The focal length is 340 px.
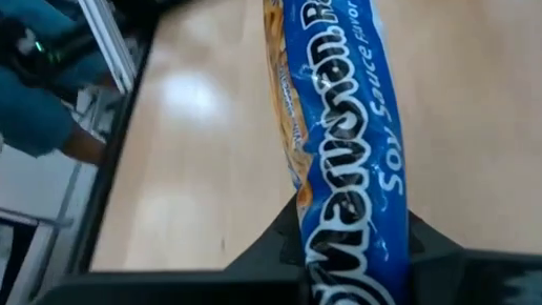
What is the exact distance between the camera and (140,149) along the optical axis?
33.5 cm

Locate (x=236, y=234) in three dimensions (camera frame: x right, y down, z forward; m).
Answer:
(-0.022, 0.053, 0.228)

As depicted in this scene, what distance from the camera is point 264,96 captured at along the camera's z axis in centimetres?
27.1

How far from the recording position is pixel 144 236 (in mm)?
277

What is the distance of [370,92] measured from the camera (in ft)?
0.219

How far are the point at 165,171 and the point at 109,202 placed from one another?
0.225 feet

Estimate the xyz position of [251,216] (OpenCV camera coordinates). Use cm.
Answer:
(-1.2, 4.2, 22.7)

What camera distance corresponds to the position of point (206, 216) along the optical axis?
25.0 centimetres

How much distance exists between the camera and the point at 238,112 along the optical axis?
280 mm

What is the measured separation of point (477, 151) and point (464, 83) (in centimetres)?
4.4

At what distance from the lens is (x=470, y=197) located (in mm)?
160

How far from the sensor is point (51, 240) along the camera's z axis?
183.9cm

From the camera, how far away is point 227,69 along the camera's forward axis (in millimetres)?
316

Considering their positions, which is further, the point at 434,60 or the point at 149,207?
the point at 149,207

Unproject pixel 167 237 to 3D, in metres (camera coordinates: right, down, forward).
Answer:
(-0.077, 0.063, 0.262)

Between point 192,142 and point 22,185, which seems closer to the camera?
point 192,142

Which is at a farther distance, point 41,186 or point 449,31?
point 41,186

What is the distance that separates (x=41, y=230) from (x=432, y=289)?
2.233m

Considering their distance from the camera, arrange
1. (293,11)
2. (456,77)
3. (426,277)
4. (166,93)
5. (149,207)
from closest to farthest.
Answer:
1. (426,277)
2. (293,11)
3. (456,77)
4. (149,207)
5. (166,93)

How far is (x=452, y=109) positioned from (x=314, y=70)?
14.6 cm

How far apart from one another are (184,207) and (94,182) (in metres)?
0.130

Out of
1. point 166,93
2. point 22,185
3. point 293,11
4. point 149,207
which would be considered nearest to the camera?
point 293,11

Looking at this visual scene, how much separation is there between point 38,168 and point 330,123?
97.31 inches
